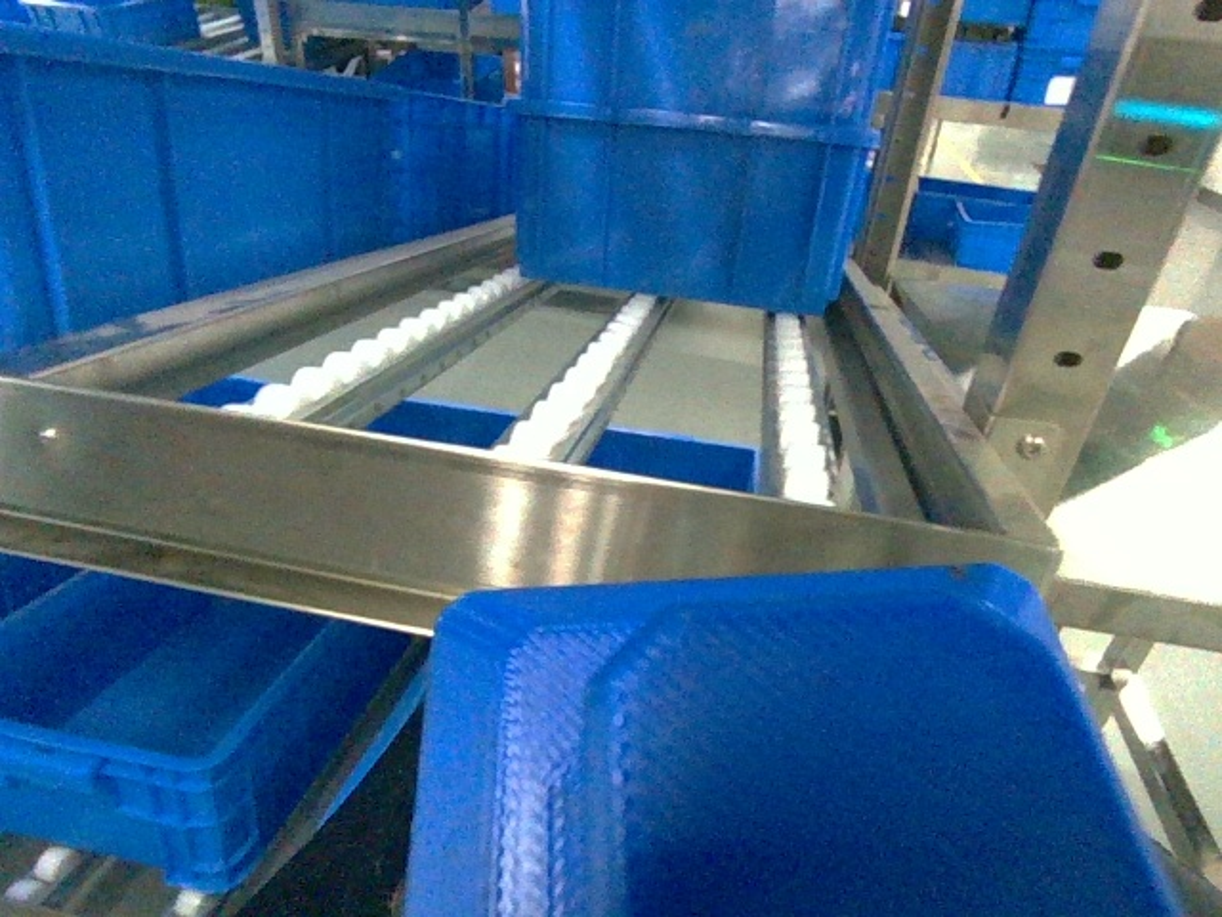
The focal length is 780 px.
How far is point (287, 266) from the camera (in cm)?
64.2
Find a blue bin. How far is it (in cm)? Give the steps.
Position in the image: (697, 138)
Endpoints: (522, 128), (868, 158)
Size in the image = sqrt((868 - 522)^2 + (158 - 128)^2) = 347 px
Physical size ≈ 32.4 cm
Distance from the camera = focal length * physical size / size in the image = 780 * 32.4 / 347 = 72.8 cm
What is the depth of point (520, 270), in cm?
80.6
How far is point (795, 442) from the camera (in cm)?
45.0
